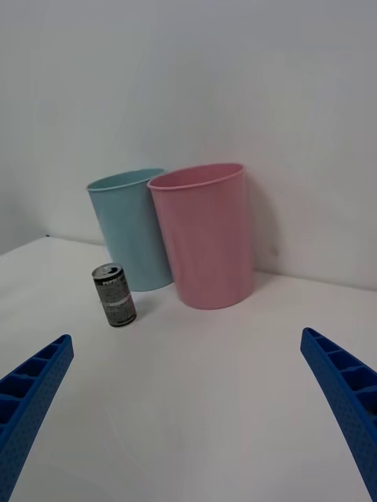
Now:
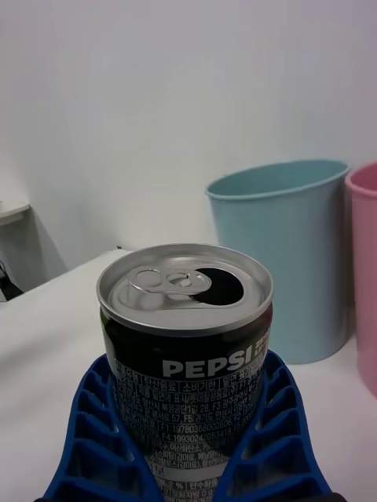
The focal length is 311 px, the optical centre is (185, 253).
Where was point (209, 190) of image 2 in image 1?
[88, 187]
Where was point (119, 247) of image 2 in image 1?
[48, 235]
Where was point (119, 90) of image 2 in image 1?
[39, 113]
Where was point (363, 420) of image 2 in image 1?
[168, 308]
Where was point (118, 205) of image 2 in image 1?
[45, 200]
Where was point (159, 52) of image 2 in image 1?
[65, 92]
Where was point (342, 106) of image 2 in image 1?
[165, 138]
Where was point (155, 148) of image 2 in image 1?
[68, 157]
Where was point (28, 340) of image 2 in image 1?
out of view
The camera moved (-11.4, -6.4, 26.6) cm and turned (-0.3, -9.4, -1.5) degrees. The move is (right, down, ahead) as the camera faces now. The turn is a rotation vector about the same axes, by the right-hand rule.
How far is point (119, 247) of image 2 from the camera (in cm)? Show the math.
Same point in image 1: (48, 235)
Lens distortion: small
Corrected for the turn = (48, 235) rotated by (0.3, 9.4, 1.5) degrees = (106, 232)
Parallax in y = 232 − 247 = -15 px
Pixels from centre = 232 − 253 = -21 px
Depth = (focal length × move down − pixels from centre × move ahead) ÷ parallax = (311 × (-6.4) − (-21) × 26.6) ÷ (-15) = (-1990.4 − (-558.6)) ÷ (-15) = -1431.8 ÷ (-15) = 95.5 cm
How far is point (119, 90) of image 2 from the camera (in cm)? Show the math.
Same point in image 1: (39, 113)
Lens distortion: small
Corrected for the turn = (39, 113) rotated by (0.3, 9.4, 1.5) degrees = (100, 116)
Parallax in y = 116 − 90 = 26 px
Pixels from centre = 116 − 253 = -137 px
Depth = (focal length × move down − pixels from centre × move ahead) ÷ parallax = (311 × (-6.4) − (-137) × 26.6) ÷ 26 = (-1990.4 − (-3644.2)) ÷ 26 = 1653.8 ÷ 26 = 63.6 cm
